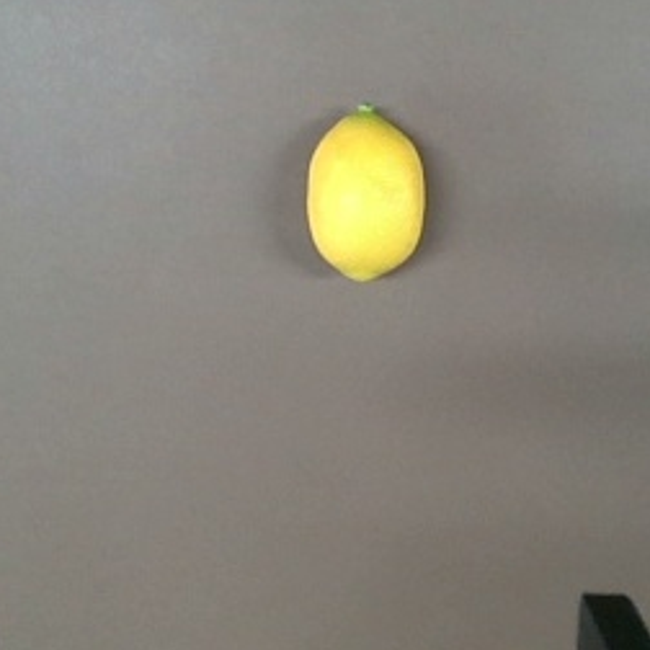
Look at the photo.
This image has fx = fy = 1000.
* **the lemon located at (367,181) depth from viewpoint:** 51.0 centimeters
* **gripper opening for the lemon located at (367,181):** 6.0 centimeters
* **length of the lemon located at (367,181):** 9.1 centimeters
